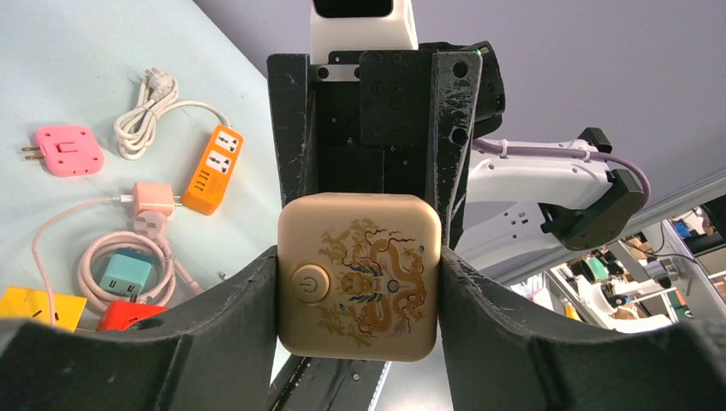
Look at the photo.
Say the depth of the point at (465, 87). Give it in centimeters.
About 17.5 cm.

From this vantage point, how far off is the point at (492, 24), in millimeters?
About 641 mm.

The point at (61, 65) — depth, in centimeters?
About 51.1 cm.

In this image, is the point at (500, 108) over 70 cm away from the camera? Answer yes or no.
No.

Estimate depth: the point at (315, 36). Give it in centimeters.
About 19.9 cm.

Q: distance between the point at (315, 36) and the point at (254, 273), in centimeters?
About 14.4 cm.

